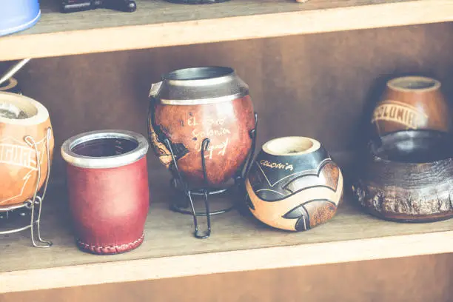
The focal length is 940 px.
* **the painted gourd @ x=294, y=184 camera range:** 89.2 cm
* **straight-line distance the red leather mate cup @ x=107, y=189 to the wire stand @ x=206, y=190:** 10.9 cm
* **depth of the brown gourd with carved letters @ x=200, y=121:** 89.6 cm
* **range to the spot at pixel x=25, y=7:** 82.8 cm
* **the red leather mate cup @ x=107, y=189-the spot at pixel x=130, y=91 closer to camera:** the red leather mate cup @ x=107, y=189
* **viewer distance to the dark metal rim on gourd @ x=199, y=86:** 89.5 cm
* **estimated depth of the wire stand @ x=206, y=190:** 93.1 cm
